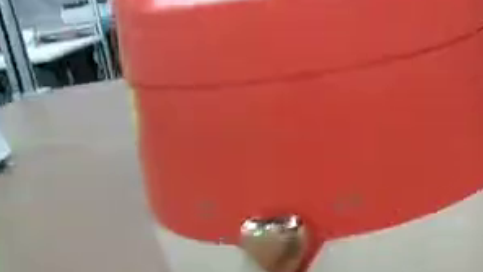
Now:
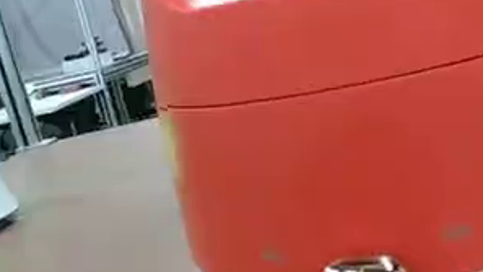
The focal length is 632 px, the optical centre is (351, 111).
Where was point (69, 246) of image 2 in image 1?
[56, 192]
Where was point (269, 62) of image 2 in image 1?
[207, 57]
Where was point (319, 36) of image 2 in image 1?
[246, 39]
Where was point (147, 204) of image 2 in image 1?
[130, 157]
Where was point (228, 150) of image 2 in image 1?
[175, 124]
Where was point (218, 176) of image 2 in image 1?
[167, 144]
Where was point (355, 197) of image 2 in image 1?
[271, 168]
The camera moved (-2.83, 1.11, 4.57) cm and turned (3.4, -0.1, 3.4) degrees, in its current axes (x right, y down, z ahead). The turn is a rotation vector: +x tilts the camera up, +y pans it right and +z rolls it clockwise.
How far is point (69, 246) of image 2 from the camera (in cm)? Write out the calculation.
In image 1: (56, 192)
Lens distortion: small
Without the rotation = (56, 192) rotated by (-3.4, 0.1, -3.4) degrees = (61, 248)
Parallax in x = 61 - 69 = -8 px, too small to triangulate
Estimated depth ~ 57.8 cm
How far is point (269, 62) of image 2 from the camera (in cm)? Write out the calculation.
In image 1: (207, 57)
Lens distortion: small
Without the rotation = (207, 57) rotated by (-3.4, 0.1, -3.4) degrees = (207, 103)
Parallax in x = 207 - 269 = -62 px
Pixels from centre = 207 - 351 = -144 px
Depth = (focal length * move right - pixels from centre * move ahead) / parallax = (632 * (-2.83) - (-144) * 4.57) / (-62) = (-1788.56 - (-658.08)) / (-62) = -1130.48 / (-62) = 18.2 cm
